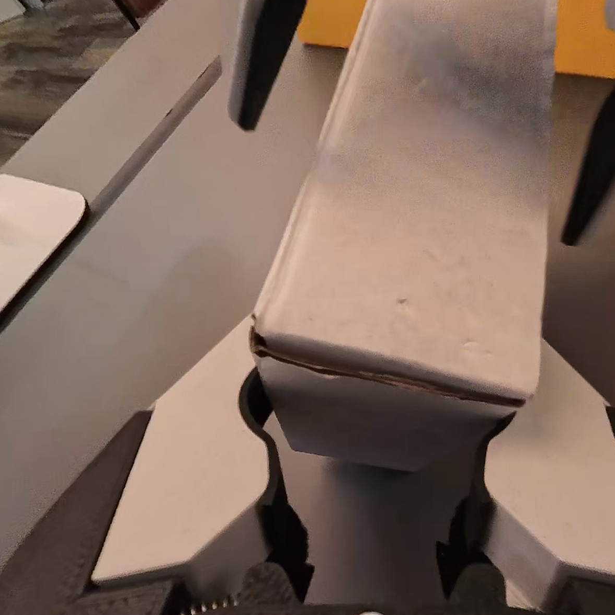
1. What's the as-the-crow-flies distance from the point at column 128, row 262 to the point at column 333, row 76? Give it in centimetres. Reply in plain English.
From the point at column 128, row 262 to the point at column 333, row 76 it is 20.1 centimeters.
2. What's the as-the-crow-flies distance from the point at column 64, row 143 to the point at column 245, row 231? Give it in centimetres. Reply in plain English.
From the point at column 64, row 143 to the point at column 245, row 231 it is 26.0 centimeters.
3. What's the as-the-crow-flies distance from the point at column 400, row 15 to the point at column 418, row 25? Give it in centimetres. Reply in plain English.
From the point at column 400, row 15 to the point at column 418, row 25 it is 0.6 centimeters.
